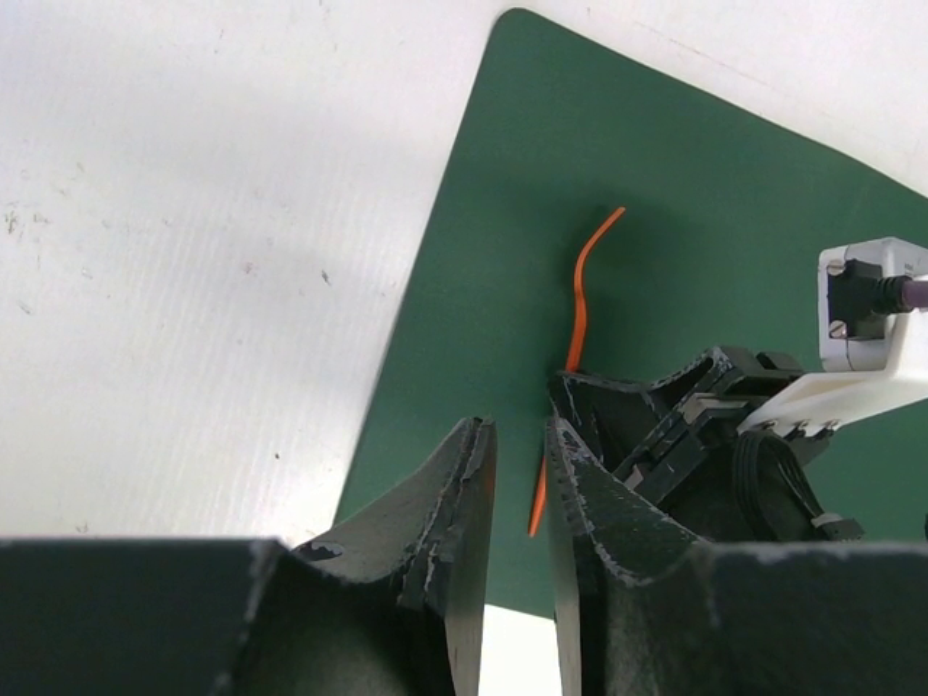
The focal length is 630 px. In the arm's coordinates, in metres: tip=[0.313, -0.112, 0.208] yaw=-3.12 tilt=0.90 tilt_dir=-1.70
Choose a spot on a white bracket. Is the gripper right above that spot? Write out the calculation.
White bracket: at (925, 360)
Where the gripper would land: (457, 392)
Error right in the picture: about 0.122 m
Error up in the picture: about 0.017 m
Picture right, in the arm's axes = (cos(yaw), sin(yaw)) = (cos(-3.12), sin(-3.12)) = (-1.000, -0.022)
Picture up, in the arm's axes = (-sin(yaw), cos(yaw)) = (0.022, -1.000)
Move = error right * picture right + error up * picture up = 0.122 * (-1.000, -0.022) + 0.017 * (0.022, -1.000) = (-0.122, -0.020) m
Target = tip + move = (0.313, -0.112) + (-0.122, -0.020) = (0.191, -0.132) m
Distance to move = sqrt((-0.122)^2 + (-0.020)^2) = 0.124 m
Lined up (within 0.02 m)? 0.124 >= 0.02, so no
